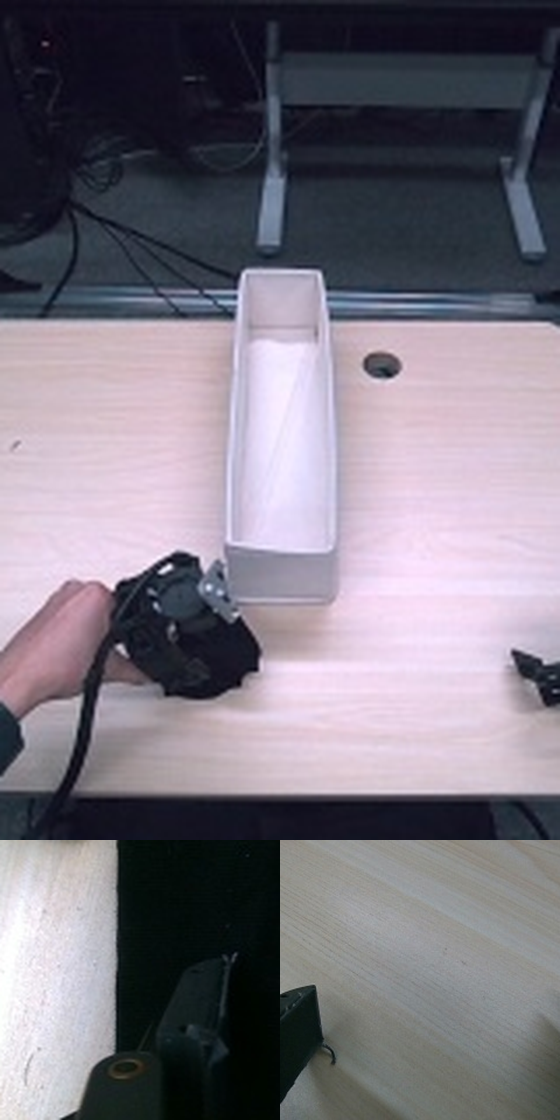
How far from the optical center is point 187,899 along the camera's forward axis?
10.0 centimetres

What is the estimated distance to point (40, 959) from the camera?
0.464 ft

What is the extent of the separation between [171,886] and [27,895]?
5.5 centimetres

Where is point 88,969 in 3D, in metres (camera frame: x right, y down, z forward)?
(-0.014, -0.003, 0.137)

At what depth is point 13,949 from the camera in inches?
5.65

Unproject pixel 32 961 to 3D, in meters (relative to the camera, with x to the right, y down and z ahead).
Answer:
(-0.030, -0.005, 0.142)

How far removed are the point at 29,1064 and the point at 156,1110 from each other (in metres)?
0.09

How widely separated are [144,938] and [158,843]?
22 millimetres

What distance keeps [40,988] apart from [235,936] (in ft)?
0.22

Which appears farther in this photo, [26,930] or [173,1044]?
[26,930]

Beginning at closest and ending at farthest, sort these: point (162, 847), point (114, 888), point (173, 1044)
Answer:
point (173, 1044) < point (162, 847) < point (114, 888)

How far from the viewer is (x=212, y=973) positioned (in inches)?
3.59

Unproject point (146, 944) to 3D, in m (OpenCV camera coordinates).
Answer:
(0.002, -0.008, 0.108)

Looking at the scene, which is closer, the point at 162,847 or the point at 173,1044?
the point at 173,1044

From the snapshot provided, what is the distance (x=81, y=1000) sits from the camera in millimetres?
138

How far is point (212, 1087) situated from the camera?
2.79 inches

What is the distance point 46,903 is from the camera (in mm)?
140

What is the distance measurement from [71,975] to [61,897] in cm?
2.3

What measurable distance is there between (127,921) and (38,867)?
0.142 feet

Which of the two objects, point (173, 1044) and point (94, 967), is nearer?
point (173, 1044)

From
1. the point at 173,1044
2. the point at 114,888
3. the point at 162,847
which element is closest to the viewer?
the point at 173,1044

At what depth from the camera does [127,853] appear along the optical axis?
10.7cm

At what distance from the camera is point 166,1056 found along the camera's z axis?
7.4 centimetres
